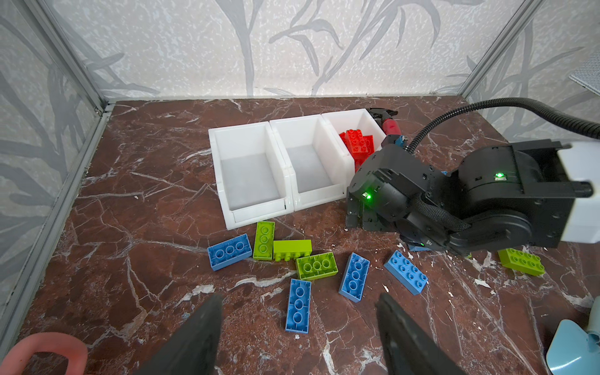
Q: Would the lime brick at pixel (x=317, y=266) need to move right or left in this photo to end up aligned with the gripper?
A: Left
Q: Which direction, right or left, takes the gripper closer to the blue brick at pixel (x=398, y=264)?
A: Right
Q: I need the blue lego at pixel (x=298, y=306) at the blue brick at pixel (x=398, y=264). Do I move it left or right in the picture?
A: Right
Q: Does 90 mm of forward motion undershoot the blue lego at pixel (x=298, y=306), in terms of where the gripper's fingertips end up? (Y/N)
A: Y
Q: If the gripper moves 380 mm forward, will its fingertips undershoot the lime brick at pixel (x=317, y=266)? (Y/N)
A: N
